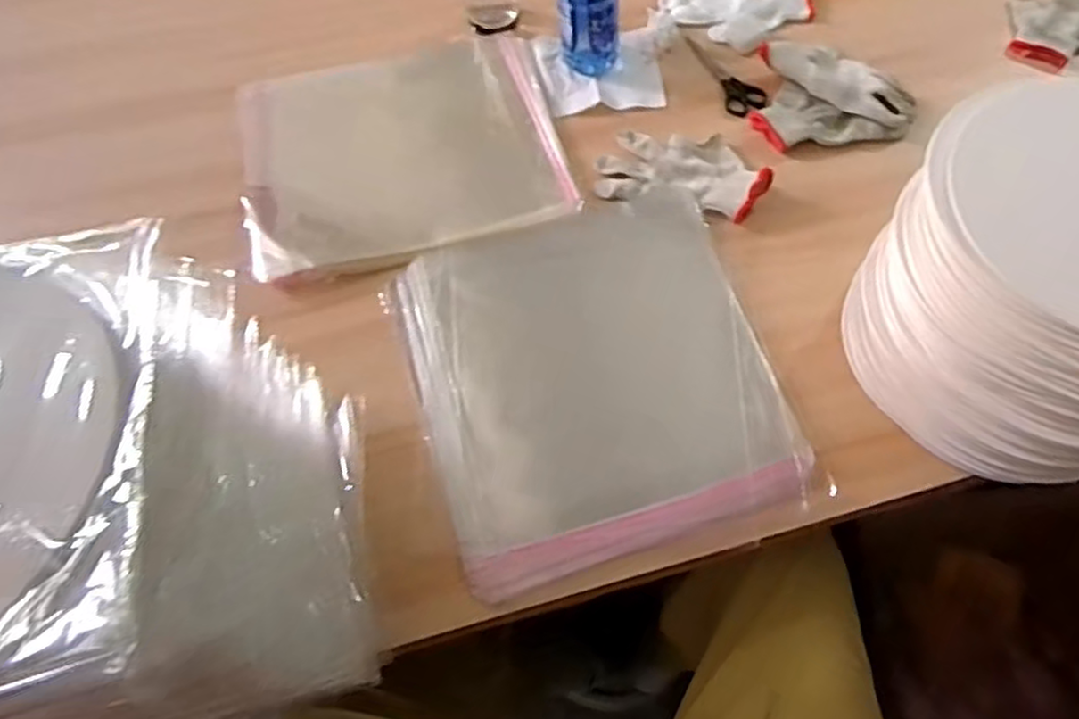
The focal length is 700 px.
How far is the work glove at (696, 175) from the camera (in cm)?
76.7
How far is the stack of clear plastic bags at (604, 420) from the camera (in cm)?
66.4
